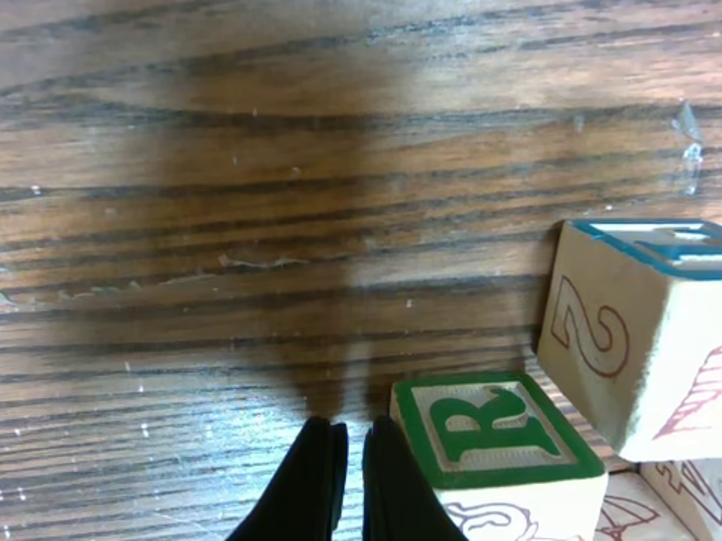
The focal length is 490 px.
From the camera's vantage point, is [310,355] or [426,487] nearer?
[426,487]

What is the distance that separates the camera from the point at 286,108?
79mm

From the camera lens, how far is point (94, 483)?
100 millimetres

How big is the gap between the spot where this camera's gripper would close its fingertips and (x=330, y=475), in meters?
0.02

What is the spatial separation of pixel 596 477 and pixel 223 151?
0.257 ft

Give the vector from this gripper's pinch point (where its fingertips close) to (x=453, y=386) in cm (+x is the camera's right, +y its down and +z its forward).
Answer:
(2.4, -1.1, 0.3)

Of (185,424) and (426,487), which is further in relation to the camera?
(185,424)

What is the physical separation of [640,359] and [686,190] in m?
0.04

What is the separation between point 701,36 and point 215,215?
8.8 cm

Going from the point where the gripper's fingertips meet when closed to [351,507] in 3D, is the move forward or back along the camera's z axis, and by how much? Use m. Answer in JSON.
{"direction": "forward", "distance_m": 0.019}

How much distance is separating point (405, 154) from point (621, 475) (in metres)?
0.09

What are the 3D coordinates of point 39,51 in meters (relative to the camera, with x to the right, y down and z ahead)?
(-0.049, -0.033, 0.071)

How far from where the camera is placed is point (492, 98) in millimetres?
83

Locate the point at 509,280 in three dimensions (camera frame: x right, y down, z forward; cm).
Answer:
(2.8, 0.2, 9.6)

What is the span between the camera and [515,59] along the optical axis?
0.08 metres

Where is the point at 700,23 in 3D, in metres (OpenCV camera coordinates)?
(0.056, -0.041, 0.083)

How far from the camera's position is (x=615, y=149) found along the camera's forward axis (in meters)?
0.09

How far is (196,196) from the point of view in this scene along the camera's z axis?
8.2cm

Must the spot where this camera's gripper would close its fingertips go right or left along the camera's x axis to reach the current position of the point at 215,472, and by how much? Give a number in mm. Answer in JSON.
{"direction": "left", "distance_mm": 26}

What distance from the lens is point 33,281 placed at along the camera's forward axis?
0.08 m

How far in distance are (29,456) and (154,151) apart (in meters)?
0.07

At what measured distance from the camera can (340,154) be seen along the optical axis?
0.08 meters

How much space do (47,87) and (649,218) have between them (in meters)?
0.11

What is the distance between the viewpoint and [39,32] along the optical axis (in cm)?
7.0
